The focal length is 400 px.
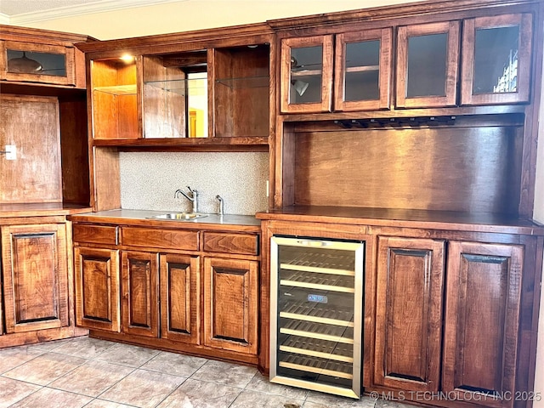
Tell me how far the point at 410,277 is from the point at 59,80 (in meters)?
2.95

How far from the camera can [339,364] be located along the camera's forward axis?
7.80 ft

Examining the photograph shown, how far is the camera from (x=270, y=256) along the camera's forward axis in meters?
2.44

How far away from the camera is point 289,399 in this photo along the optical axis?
7.51ft

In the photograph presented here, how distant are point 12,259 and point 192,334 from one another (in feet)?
4.67

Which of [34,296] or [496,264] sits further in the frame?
[34,296]

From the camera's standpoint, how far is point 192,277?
2691 mm

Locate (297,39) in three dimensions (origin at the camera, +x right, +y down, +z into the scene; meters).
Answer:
(0.16, -1.04, 2.53)

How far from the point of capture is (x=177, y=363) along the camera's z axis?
8.87 ft

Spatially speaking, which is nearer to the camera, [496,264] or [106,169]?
[496,264]

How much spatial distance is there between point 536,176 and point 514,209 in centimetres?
34

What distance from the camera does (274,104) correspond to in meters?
2.64

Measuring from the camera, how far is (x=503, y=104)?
7.05 ft

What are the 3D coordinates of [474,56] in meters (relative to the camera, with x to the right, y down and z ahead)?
(1.10, -0.80, 2.18)

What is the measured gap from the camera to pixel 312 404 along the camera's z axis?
225 cm

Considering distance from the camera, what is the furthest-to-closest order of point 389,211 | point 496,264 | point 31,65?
point 31,65
point 389,211
point 496,264

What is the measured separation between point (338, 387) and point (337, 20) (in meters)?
2.17

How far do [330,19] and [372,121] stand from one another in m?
0.67

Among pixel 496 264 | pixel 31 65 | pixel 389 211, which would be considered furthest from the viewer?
pixel 31 65

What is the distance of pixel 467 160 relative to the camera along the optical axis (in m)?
2.55

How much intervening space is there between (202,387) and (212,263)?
0.75 m

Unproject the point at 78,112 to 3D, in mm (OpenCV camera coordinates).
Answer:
(-1723, -814, 3564)
